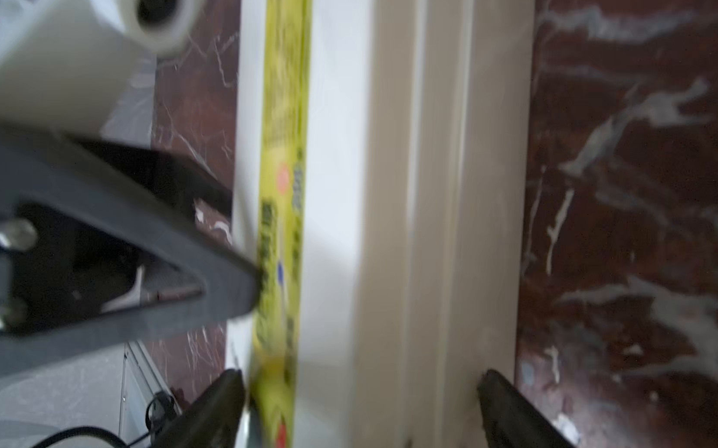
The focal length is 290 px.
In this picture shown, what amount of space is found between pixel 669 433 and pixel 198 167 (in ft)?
0.701

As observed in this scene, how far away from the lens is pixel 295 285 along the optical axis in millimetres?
77

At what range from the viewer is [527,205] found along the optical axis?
12.4 centimetres

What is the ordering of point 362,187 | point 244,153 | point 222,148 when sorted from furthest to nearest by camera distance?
point 222,148
point 244,153
point 362,187

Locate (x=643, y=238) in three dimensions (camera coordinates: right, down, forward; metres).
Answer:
(0.097, 0.004, 0.101)

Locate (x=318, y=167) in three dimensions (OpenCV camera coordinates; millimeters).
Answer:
(-10, -13, 71)

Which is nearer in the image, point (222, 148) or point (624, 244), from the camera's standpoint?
point (624, 244)

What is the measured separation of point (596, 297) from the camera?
10.9 cm

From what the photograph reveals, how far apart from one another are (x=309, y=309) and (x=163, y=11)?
0.124 metres

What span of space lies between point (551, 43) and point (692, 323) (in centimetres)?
10.3

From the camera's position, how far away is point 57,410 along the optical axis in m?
0.517

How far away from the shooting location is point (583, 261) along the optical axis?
0.111 m

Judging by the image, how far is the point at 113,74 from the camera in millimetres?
115

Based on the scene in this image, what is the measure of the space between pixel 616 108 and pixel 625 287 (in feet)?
0.195

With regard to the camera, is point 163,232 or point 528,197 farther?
point 528,197

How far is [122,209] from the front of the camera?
3.21 inches

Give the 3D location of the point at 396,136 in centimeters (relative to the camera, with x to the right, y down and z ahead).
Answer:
(0.9, -1.9, 6.7)

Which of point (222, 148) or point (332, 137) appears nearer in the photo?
point (332, 137)

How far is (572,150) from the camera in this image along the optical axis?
11.3cm

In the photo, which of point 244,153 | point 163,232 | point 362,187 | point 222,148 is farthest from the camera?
point 222,148

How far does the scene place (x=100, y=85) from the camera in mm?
114

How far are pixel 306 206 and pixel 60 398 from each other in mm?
738

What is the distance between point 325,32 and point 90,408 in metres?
0.780
